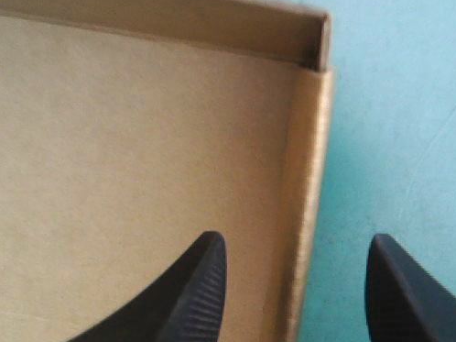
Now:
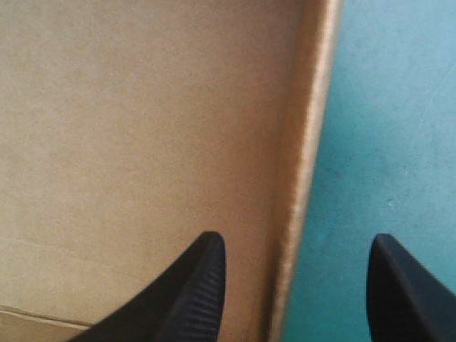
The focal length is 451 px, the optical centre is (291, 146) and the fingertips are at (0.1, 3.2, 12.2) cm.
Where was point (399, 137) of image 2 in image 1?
[388, 205]
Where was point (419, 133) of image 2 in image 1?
[407, 200]
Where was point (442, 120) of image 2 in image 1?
[428, 188]
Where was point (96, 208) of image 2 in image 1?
[98, 282]
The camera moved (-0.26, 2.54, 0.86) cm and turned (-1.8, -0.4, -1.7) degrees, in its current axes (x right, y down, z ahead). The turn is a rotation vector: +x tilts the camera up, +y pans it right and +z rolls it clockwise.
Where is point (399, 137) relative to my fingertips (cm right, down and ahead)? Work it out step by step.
Same point in image 1: (388, 205)
Lens distortion: small
With the camera's turn undone = (388, 205) rotated by (1.8, 0.4, 1.7) degrees = (389, 194)
Shift in y = 194 - 137 = 57 px
Pixels from centre = 194 - 146 = 48 px
Depth = (focal length * move down - pixels from centre * move ahead) / shift = (451 * 2.54 - 48 * 0.86) / 57 = (1145.54 - 41.28) / 57 = 1104.26 / 57 = 19.4 cm
Right of the camera = (x - centre x) * depth / focal length = (399 - 291) * 19.4 / 451 = 4.6 cm
Down from the camera = (y - centre y) * depth / focal length = (137 - 146) * 19.4 / 451 = -0.4 cm
Offset = (right, down, depth) - fingertips = (4.6, -0.4, 19.4) - (0.1, 3.2, 12.2) = (4.5, -3.6, 7.2) cm
Would closing now pinch that exact spot? no
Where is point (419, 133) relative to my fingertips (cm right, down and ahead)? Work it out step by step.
Same point in image 1: (407, 200)
Lens distortion: small
With the camera's turn undone = (407, 200) rotated by (1.8, 0.4, 1.7) degrees = (409, 189)
Shift in y = 189 - 133 = 56 px
Pixels from centre = 189 - 146 = 43 px
Depth = (focal length * move down - pixels from centre * move ahead) / shift = (451 * 2.54 - 43 * 0.86) / 56 = (1145.54 - 36.98) / 56 = 1108.56 / 56 = 19.8 cm
Right of the camera = (x - centre x) * depth / focal length = (419 - 291) * 19.8 / 451 = 5.6 cm
Down from the camera = (y - centre y) * depth / focal length = (133 - 146) * 19.8 / 451 = -0.6 cm
Offset = (right, down, depth) - fingertips = (5.6, -0.6, 19.8) - (0.1, 3.2, 12.2) = (5.5, -3.8, 7.6) cm
Would closing now pinch that exact spot? no
